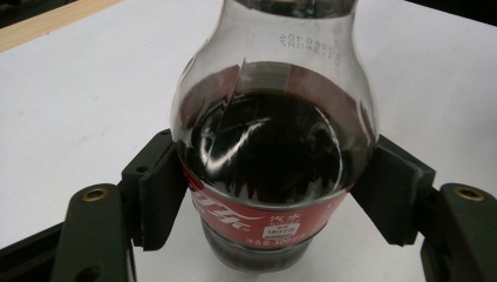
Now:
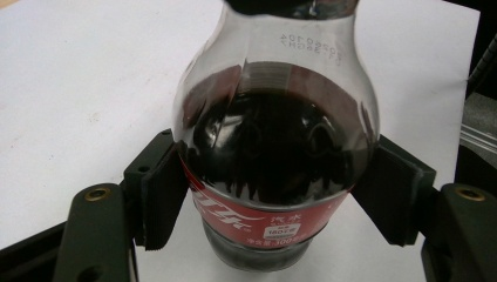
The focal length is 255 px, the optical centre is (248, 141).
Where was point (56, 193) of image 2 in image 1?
hidden
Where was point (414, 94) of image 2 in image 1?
[484, 125]
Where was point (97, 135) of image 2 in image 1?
hidden
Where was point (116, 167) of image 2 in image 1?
hidden
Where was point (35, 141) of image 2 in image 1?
[122, 132]
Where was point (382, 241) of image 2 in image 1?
hidden
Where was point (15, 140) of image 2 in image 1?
[106, 129]
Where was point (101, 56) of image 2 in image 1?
[178, 62]
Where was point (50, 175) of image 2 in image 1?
hidden
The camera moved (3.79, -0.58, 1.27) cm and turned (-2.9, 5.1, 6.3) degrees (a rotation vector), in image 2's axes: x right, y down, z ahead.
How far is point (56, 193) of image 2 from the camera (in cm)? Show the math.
Same point in image 1: hidden, so can't triangulate
Depth ≈ 17.9 cm
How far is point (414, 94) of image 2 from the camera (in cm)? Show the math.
Same point in image 1: (484, 125)
Lens distortion: small
Without the rotation = (484, 125) rotated by (2.9, -5.1, -6.3) degrees = (443, 91)
Shift in x = 443 − 414 = 29 px
Pixels from centre = 443 − 248 = 195 px
Depth = (focal length × move right − pixels from centre × move ahead) ÷ shift = (255 × 3.79 − 195 × 1.27) ÷ 29 = (966.45 − 247.65) ÷ 29 = 718.8 ÷ 29 = 24.8 cm
